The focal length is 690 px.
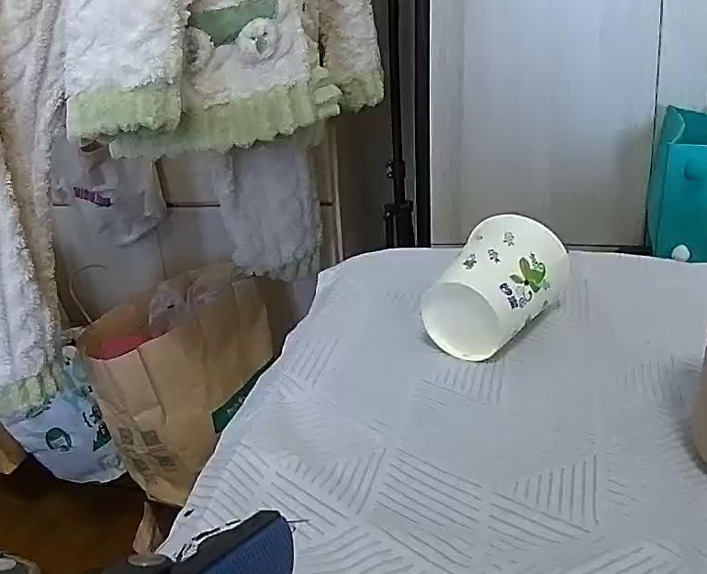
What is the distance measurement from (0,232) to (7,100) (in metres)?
0.166

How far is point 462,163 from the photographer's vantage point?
1020mm

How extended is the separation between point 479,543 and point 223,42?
0.595 meters

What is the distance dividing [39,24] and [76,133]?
0.265 m

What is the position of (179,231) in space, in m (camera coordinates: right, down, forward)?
(-0.342, -0.111, 1.307)

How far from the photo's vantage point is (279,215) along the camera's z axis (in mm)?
1078

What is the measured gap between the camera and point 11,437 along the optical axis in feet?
3.891

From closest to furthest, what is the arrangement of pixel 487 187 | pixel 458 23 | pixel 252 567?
pixel 252 567
pixel 458 23
pixel 487 187

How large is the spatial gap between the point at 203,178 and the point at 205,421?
1.549 ft

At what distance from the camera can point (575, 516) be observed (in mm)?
262

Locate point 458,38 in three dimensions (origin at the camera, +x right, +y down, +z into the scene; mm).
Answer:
(139, -364, 947)

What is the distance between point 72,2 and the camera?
0.588 m

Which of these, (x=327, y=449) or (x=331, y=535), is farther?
(x=327, y=449)

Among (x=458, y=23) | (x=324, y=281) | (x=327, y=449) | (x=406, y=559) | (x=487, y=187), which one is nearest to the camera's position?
(x=406, y=559)

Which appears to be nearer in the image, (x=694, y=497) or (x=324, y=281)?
(x=694, y=497)

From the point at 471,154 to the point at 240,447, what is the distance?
0.776m

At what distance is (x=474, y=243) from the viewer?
409mm

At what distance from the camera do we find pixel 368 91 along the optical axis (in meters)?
0.925

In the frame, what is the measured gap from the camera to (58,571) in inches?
43.00

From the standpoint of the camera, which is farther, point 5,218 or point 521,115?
point 521,115

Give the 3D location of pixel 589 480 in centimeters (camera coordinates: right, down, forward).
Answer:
(10.3, 8.6, 28.2)

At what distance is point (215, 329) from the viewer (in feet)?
3.411

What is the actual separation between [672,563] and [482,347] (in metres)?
0.175
